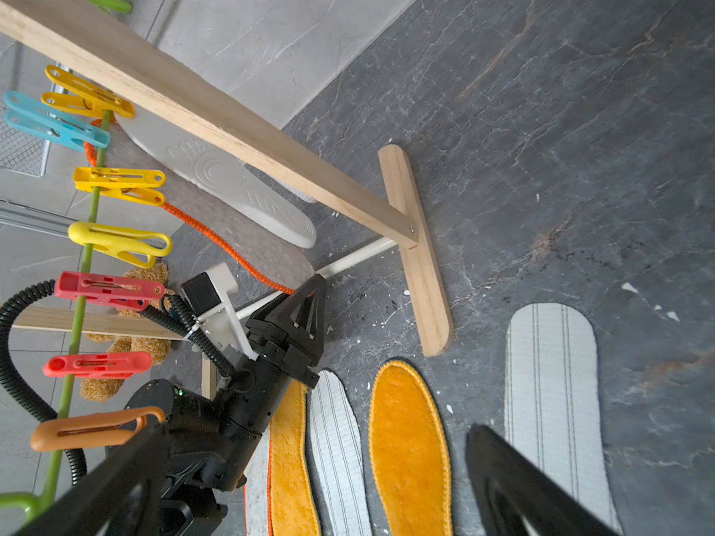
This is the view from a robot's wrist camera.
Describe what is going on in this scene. A camera looks down at a dark, marbled grey surface where several insoles are lying near a wooden stand. Colourful clothespins hang along a green bar on the left, and a black robot arm with a gripper reaches in among them. A paler tiled floor and a brown fuzzy object can be seen in the background.
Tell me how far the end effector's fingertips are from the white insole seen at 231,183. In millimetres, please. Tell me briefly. 252mm in a straight line.
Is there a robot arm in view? Yes, a black robot arm is in view.
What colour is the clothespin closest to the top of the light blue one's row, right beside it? It is yellow-orange.
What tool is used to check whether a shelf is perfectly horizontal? A spirit level
